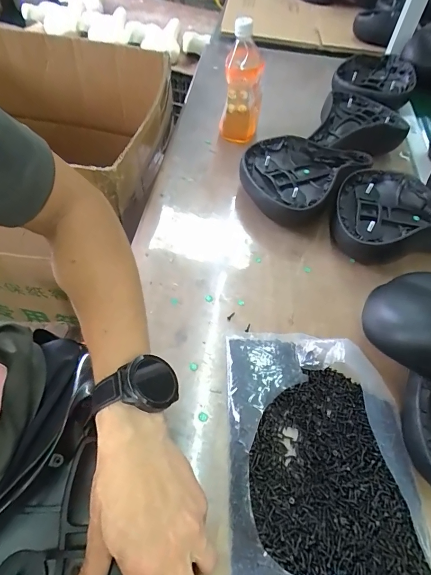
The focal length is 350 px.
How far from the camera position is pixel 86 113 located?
936 mm

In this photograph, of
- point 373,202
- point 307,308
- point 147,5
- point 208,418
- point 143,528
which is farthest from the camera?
point 147,5

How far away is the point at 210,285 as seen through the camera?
20.13 inches

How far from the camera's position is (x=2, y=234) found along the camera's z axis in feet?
2.25

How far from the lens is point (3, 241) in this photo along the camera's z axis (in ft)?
2.27

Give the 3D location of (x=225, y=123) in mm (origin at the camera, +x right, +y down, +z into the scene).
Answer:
(19, -317, 674)

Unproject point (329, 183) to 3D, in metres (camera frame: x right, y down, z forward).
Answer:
(0.180, -0.164, 0.546)

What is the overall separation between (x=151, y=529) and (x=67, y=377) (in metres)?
0.30

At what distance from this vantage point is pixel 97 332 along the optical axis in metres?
0.30

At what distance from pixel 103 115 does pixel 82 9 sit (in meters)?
1.01

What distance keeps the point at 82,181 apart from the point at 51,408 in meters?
0.31

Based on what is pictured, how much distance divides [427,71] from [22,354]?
954mm

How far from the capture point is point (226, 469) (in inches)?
14.74

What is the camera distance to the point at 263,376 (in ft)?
1.37

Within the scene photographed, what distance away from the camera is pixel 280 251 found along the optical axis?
0.55 m

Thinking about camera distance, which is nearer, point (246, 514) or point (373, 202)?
point (246, 514)

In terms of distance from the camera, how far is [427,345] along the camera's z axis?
1.252 ft

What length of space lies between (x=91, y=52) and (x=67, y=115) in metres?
0.19

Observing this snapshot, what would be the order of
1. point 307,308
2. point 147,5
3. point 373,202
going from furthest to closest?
point 147,5, point 373,202, point 307,308

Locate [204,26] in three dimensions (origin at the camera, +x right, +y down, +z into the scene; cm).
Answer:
(-4.6, -108.5, 144.8)

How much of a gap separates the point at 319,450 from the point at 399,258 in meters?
0.32

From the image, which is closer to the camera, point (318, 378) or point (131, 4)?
point (318, 378)

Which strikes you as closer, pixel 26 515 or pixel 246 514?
pixel 26 515
